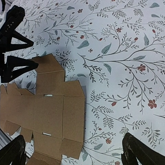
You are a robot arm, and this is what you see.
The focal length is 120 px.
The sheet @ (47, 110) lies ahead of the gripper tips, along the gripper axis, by 177 mm.
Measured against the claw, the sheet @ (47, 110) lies left.
